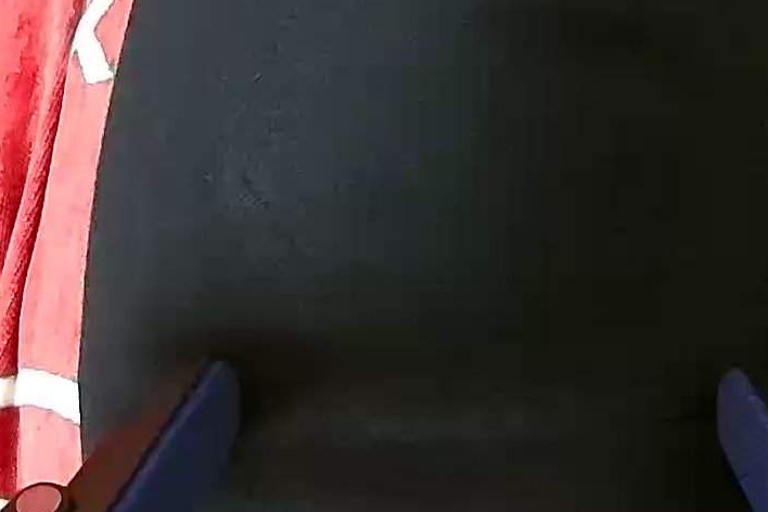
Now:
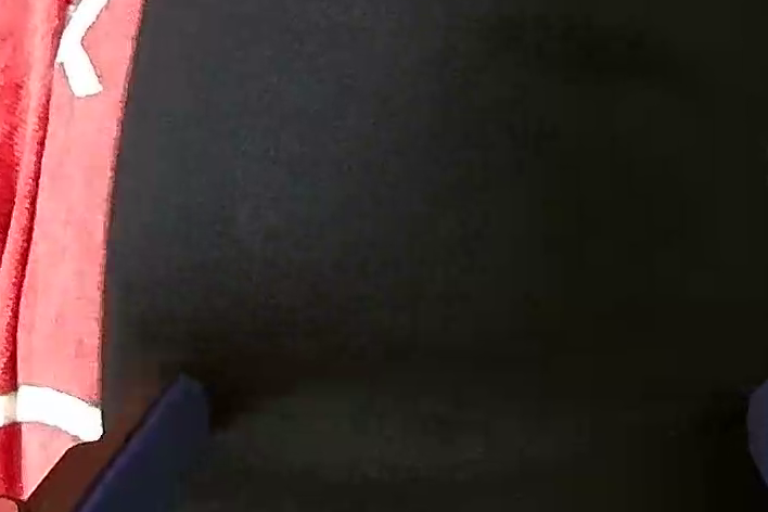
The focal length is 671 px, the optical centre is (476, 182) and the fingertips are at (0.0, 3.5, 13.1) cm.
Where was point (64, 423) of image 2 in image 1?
[58, 406]
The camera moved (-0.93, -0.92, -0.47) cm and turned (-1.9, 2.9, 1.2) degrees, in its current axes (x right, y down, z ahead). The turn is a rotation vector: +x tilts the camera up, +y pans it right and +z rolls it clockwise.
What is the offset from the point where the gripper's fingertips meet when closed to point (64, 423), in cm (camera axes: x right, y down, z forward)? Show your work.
Match in image 1: (58, 406)
Lens distortion: large, but it mostly cancels out here
With the camera's turn undone = (58, 406) rotated by (1.9, -2.9, -1.2) degrees = (19, 398)
Shift in x = 19 − 64 = -45 px
Pixels from centre = 19 − 476 = -457 px
Depth = (focal length × move right − pixels from centre × move ahead) / shift = (671 × (-0.93) − (-457) × (-0.47)) / (-45) = (-624.03 − 214.79) / (-45) = -838.82 / (-45) = 18.6 cm
Right of the camera ≈ -14.0 cm
Down from the camera ≈ 8.2 cm
From the fingertips = (right, down, depth) − fingertips = (-14.0, 8.2, 18.6) − (0.0, 3.5, 13.1) = (-14.0, 4.7, 5.5) cm
If I closed now, would that point be between the fingertips? no
